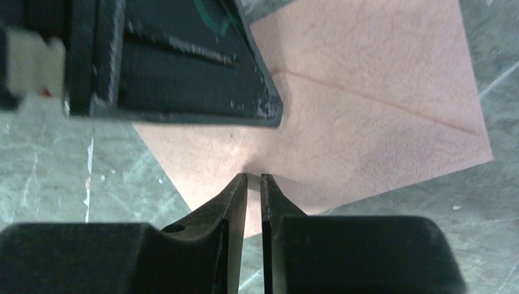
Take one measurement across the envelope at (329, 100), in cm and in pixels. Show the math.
True span ≈ 16.6 cm
Opposite edges: (155, 155), (469, 57)
Span in the image = √((469 − 155)² + (155 − 57)²) = 329 px
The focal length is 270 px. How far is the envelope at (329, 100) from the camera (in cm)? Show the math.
Distance = focal length × true span ÷ span in the image = 270 × 16.6 ÷ 329 = 13.6 cm
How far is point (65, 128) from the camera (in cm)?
15.0
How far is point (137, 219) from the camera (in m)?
0.173
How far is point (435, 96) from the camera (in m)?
0.127
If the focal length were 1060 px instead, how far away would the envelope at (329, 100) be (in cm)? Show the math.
Distance = focal length × true span ÷ span in the image = 1060 × 16.6 ÷ 329 = 53.5 cm
